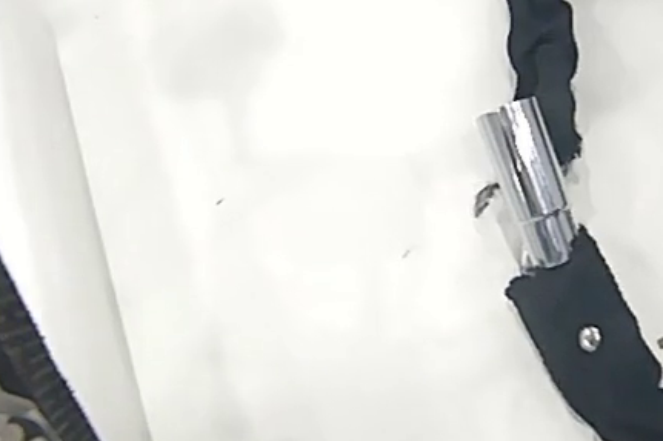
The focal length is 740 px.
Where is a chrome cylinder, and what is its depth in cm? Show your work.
Pixel: (529, 180)
Endpoints: (507, 104), (553, 266)
Size in the image = sqrt((553 - 507)**2 + (266 - 104)**2) = 168 px
Actual size ~ 5.1 cm
Depth = focal length * actual size / size in the image = 740 * 5.1 / 168 = 22.5 cm
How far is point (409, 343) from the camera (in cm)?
23.7
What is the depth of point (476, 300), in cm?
23.8
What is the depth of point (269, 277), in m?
0.259
